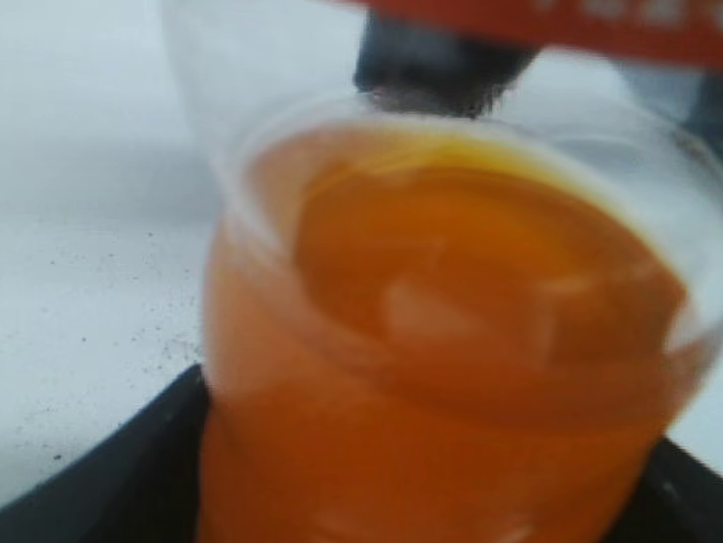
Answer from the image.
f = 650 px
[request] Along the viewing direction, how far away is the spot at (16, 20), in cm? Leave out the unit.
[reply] 32.5
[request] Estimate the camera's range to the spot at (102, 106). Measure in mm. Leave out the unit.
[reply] 266
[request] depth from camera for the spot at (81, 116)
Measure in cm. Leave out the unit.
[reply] 25.8
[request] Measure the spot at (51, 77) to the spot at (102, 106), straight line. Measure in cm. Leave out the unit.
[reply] 3.5
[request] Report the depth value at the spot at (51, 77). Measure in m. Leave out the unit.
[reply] 0.280
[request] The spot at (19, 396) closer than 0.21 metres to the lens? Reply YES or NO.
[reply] YES
